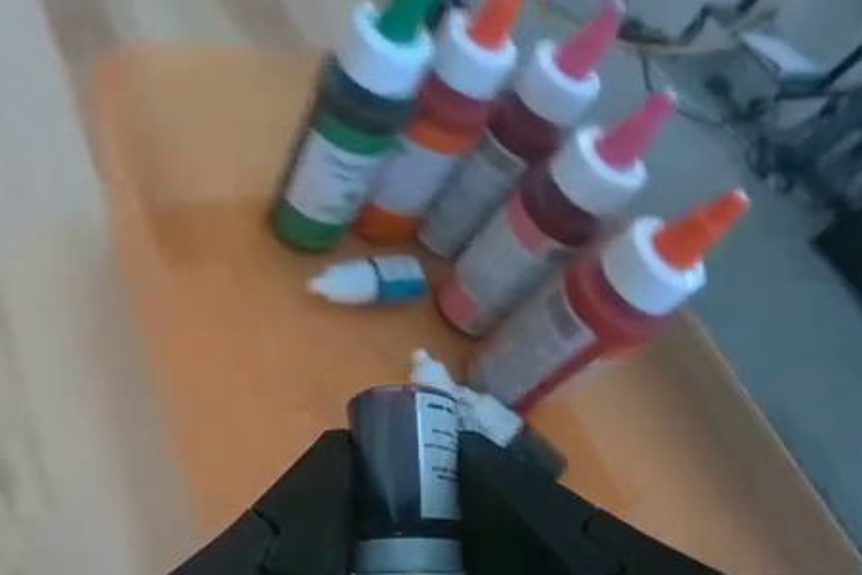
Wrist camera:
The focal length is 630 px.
Question: If the bottle at (597, 312) got shoved toward the white cap at (385, 65), would it move to the right from the camera's view?
Answer: no

Question: Drawing a vertical line through the bottle at (597, 312), how many of the white cap at (385, 65) and the bottle at (597, 312) lie strictly to its left in the picture: one or none?
Answer: one

Question: If you scatter-plot the objects' pixel coordinates on matplotlib's default y-up axes without inverting them, which of the white cap at (385, 65) or the bottle at (597, 312) is plotted lower?
Answer: the white cap

